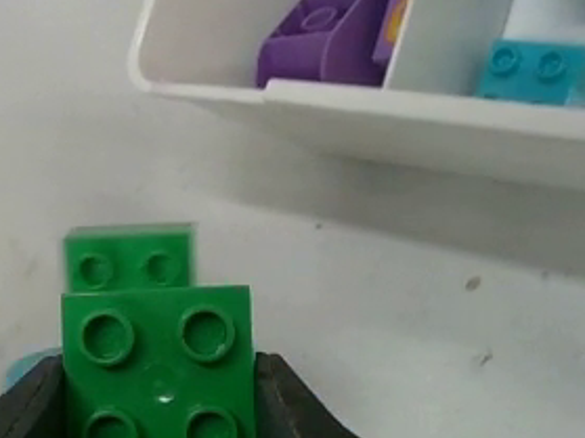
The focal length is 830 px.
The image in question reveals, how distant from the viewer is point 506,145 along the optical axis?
22.2cm

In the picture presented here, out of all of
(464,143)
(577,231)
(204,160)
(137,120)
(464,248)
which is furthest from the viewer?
(137,120)

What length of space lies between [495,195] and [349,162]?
0.207 feet

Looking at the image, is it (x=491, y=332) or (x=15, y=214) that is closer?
(x=491, y=332)

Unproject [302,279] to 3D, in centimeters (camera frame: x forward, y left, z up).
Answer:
(33.6, -0.4, -2.5)

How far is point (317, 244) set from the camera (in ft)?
1.103

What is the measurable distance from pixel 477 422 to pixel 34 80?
12.86 inches

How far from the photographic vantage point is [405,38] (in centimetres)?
25.3

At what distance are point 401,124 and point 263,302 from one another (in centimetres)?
13.6

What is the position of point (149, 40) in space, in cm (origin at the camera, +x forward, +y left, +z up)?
(28.9, 5.0, 6.2)

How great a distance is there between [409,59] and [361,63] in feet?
0.141

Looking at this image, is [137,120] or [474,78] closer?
[474,78]

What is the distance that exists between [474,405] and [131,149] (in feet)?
0.713

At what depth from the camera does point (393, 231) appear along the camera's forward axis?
1.043 feet

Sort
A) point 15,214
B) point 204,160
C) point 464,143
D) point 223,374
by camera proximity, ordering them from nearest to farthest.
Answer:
point 223,374 < point 464,143 < point 204,160 < point 15,214

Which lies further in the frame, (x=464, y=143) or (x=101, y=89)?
(x=101, y=89)

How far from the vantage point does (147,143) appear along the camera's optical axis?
41.0cm

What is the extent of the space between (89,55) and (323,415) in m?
0.381

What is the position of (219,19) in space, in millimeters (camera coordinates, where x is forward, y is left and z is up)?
(308, 28, 73)

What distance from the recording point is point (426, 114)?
8.35 inches

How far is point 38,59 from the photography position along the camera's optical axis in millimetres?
483

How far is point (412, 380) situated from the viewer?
0.982 feet

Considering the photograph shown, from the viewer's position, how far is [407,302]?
0.308 m
